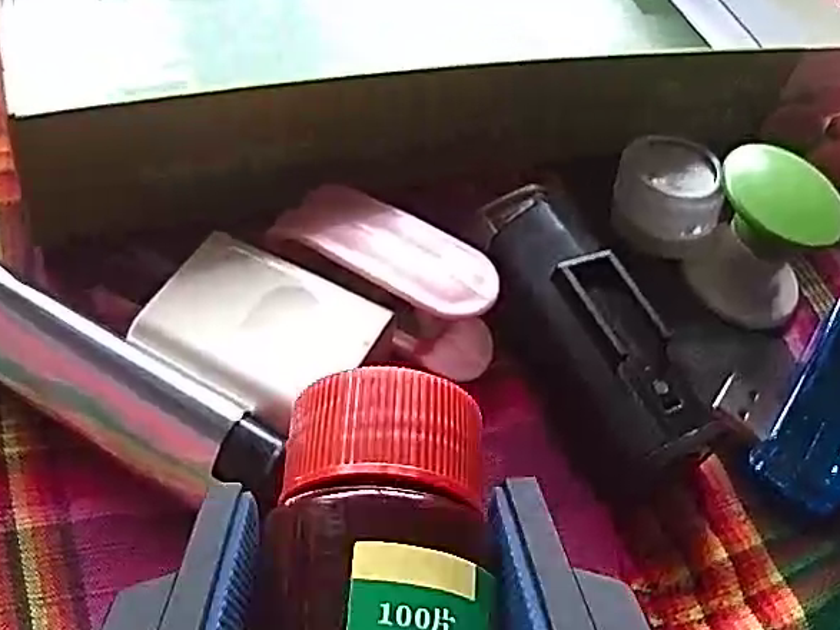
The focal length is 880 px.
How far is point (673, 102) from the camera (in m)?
0.22
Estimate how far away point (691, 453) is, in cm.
15.4
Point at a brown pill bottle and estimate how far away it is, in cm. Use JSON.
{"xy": [377, 576], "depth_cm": 9.6}
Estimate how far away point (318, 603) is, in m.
0.10
